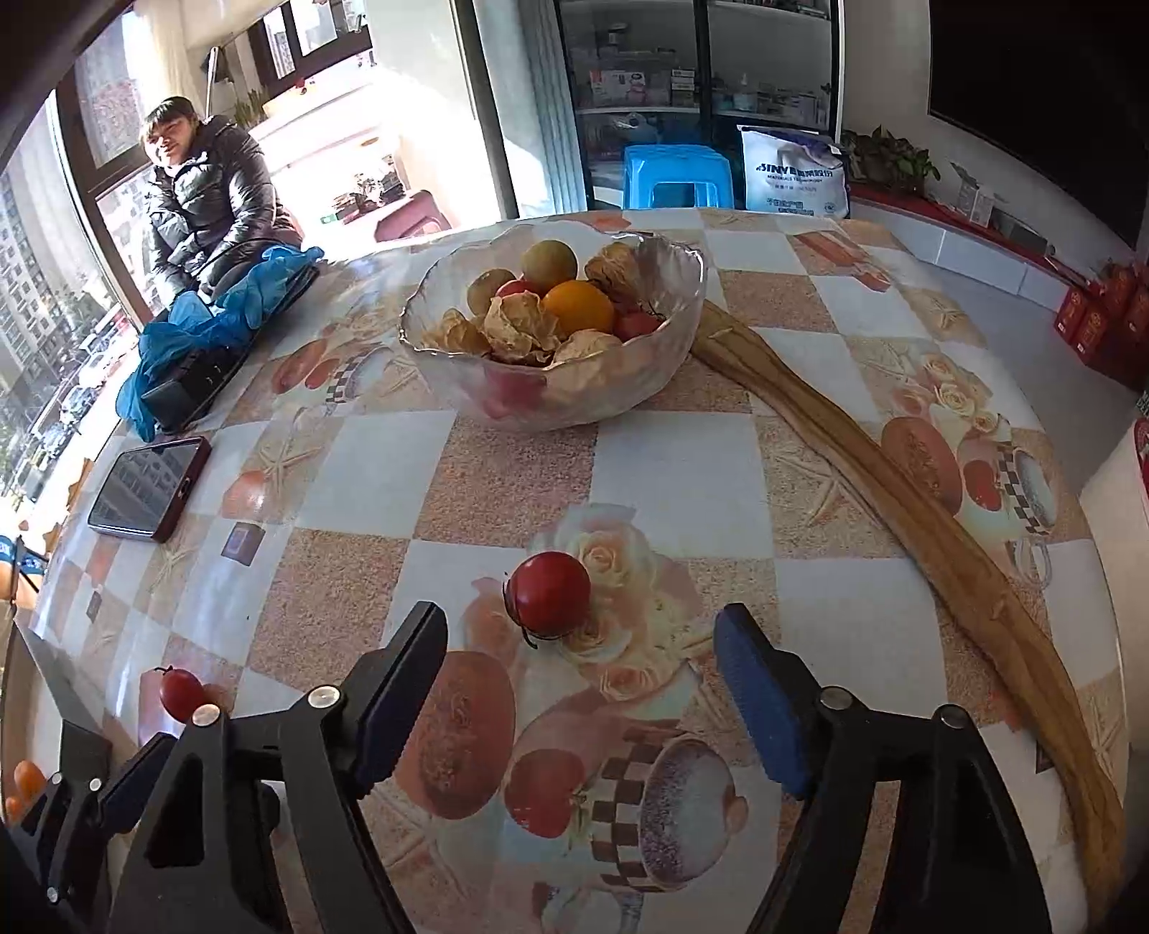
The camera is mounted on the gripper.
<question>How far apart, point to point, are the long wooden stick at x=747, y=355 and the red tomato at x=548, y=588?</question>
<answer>Around 135mm.</answer>
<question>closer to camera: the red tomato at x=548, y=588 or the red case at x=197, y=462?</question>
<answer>The nearer one is the red tomato.</answer>
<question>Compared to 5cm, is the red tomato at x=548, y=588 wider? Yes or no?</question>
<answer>no</answer>
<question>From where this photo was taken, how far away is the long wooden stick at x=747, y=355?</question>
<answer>Estimated at 179mm.</answer>
